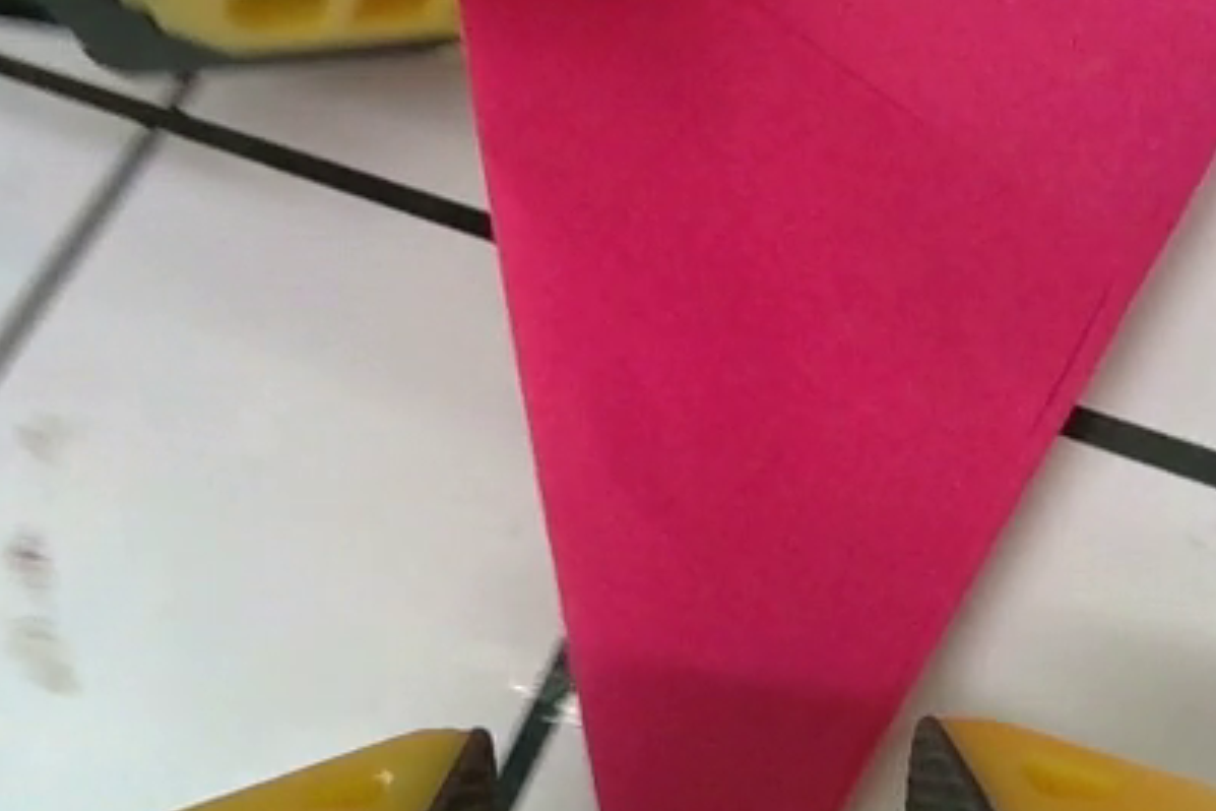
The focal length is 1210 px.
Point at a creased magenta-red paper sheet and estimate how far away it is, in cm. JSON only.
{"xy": [839, 193], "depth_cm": 12.8}
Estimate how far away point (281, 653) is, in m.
0.14
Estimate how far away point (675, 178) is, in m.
0.12
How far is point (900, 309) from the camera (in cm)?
12.6
